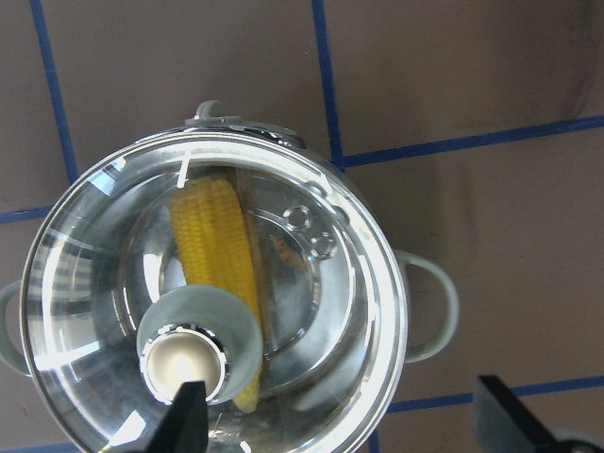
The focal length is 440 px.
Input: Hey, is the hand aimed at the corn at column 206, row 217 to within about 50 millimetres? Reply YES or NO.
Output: NO.
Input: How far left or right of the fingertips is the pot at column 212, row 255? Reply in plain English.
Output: I'd say 76 millimetres left.
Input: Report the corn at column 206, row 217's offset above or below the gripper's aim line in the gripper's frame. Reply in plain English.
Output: The gripper should go 52 millimetres up.
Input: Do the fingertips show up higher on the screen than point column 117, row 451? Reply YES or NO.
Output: YES.
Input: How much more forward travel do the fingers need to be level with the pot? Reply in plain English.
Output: Close to 148 millimetres.
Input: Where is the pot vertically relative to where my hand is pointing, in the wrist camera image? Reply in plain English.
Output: Roughly 25 millimetres up.
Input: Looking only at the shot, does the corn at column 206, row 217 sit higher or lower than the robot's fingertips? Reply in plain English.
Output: The corn at column 206, row 217 is higher in the shot.
